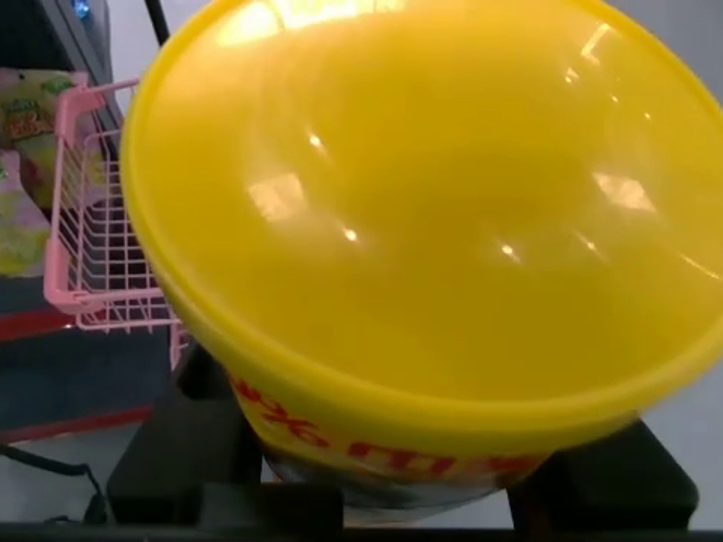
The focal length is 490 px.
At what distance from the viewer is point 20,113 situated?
25.40 inches

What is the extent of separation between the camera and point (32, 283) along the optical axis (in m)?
0.681

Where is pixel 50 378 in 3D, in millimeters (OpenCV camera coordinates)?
(-657, 228, 996)

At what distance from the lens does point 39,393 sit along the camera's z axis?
3.227ft

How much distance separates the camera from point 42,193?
690 mm

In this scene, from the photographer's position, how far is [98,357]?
1.023 metres

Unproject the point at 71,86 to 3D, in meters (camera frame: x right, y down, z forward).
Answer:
(-0.393, -0.250, 0.643)

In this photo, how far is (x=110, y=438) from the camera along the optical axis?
1085 millimetres

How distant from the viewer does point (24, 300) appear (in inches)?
26.39

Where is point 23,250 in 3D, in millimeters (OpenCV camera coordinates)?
(-464, -28, 646)

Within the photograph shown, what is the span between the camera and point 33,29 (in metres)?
0.611

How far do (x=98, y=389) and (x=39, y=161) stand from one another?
1.722 ft

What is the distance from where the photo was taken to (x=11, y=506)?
984mm
